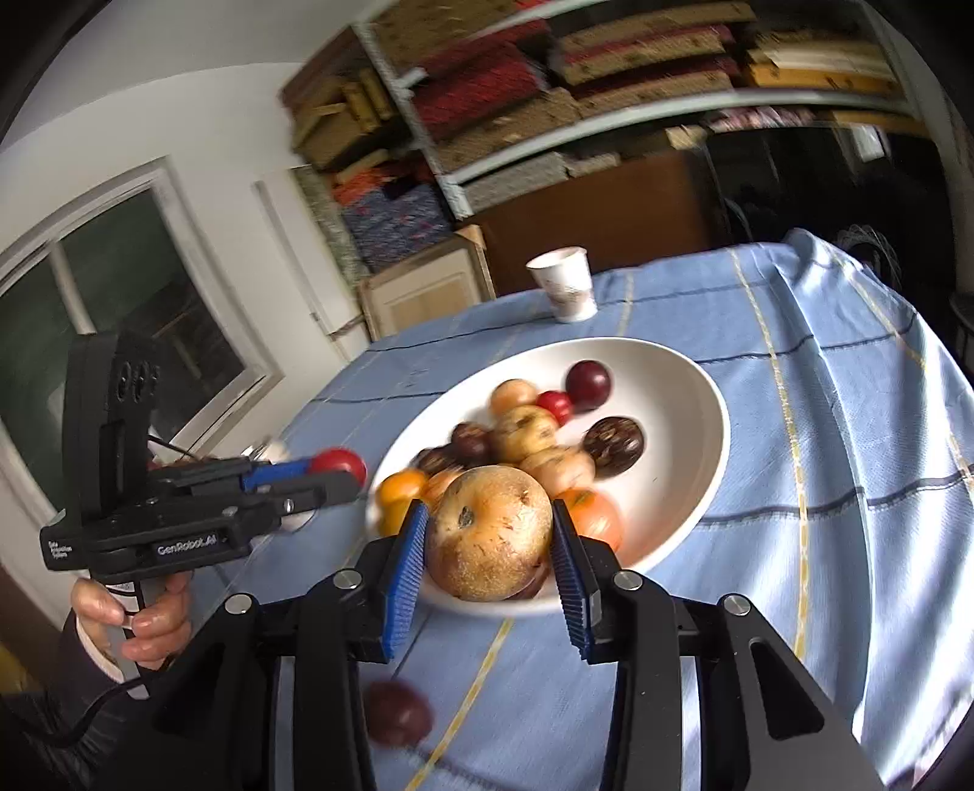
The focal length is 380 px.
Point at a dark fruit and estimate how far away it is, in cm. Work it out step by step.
Position in the image: (586, 383)
Endpoints: (577, 362), (599, 405)
Size in pixels = √((599 − 577)² + (405 − 362)²) = 48 px
Real size ≈ 3.7 cm
Depth = focal length × real size ÷ size in pixels = 380 × 3.7 ÷ 48 = 29.3 cm
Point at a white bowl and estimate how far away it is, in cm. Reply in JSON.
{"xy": [661, 388], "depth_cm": 26.1}
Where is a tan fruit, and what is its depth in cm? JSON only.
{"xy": [488, 536], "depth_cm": 10.5}
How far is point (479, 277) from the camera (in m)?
1.320
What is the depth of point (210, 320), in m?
1.164
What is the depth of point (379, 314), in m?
1.600
